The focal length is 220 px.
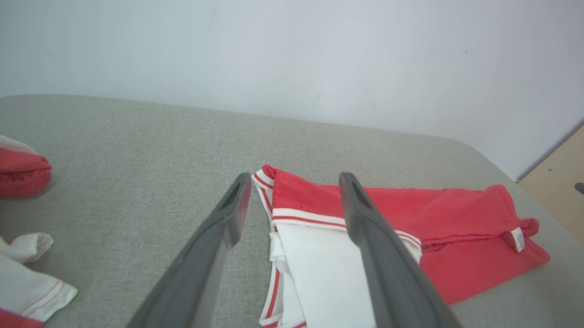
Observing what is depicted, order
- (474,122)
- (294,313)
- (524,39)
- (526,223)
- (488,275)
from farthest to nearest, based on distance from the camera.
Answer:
(474,122)
(524,39)
(526,223)
(488,275)
(294,313)

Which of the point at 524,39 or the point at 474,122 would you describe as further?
the point at 474,122

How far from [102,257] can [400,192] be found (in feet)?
1.186

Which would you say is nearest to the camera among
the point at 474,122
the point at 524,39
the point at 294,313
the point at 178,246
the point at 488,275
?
the point at 294,313

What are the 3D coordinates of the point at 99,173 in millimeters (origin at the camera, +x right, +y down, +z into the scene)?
(-217, -1, 237)

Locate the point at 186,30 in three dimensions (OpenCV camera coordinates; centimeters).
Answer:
(-21.5, -29.2, 43.0)

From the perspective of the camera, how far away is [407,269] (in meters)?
0.062

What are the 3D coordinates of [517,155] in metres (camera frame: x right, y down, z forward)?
(1.005, -0.085, 0.941)

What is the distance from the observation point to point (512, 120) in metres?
0.782

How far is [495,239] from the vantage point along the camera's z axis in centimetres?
31.7

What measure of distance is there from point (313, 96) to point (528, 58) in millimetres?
678

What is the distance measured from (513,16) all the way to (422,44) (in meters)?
0.259

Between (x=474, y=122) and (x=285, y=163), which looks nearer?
(x=285, y=163)

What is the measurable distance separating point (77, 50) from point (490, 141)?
1295mm

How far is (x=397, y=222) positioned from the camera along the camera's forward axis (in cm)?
29.2

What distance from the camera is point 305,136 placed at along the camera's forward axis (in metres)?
0.403

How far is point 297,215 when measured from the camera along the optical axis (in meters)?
0.234

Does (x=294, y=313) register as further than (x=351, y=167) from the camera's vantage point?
No

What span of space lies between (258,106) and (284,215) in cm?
41.5

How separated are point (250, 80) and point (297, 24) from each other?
0.159m

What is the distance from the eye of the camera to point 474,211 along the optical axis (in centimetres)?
33.8

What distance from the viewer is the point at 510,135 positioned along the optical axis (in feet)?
2.756

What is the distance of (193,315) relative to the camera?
2.12 inches
